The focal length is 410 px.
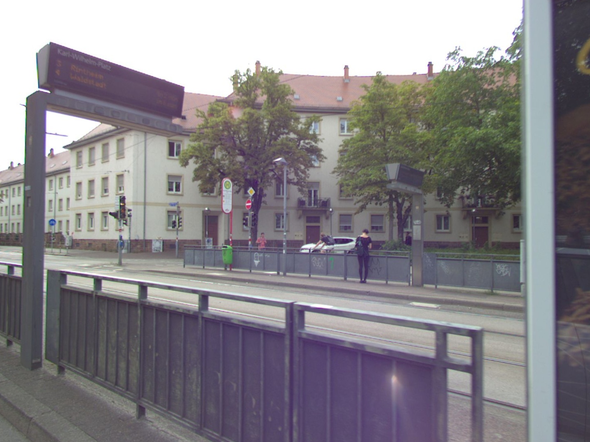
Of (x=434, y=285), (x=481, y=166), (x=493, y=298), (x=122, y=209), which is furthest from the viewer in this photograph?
(x=481, y=166)

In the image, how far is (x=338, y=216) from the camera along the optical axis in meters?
39.3

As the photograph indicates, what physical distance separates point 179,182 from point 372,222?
18.3 m

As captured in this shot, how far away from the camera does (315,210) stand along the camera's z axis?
39066mm

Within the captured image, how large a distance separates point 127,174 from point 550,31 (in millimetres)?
35592

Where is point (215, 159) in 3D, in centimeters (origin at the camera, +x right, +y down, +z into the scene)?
(-609, -456, 3115)

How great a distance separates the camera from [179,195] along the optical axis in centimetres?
3524

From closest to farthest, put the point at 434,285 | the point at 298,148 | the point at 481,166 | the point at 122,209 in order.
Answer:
the point at 434,285
the point at 122,209
the point at 481,166
the point at 298,148

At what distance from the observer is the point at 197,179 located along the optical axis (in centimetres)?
3096

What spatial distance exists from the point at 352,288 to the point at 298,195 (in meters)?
28.7

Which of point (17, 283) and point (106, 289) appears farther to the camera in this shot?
point (17, 283)

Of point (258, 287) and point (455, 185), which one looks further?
point (455, 185)

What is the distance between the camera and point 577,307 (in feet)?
25.2

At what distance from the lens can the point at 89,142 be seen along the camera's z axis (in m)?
37.2

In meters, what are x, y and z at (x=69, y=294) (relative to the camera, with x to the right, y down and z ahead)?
(-5.85, 1.84, 10.42)

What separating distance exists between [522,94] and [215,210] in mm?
35942

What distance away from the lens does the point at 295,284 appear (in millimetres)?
11647

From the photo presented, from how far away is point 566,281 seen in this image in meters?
9.14

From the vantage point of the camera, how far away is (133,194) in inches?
1312

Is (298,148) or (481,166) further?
(298,148)

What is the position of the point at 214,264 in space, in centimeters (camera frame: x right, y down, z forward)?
(-338, 175, 1707)

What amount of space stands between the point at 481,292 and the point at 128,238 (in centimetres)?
2913

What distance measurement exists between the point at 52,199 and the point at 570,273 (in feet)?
210
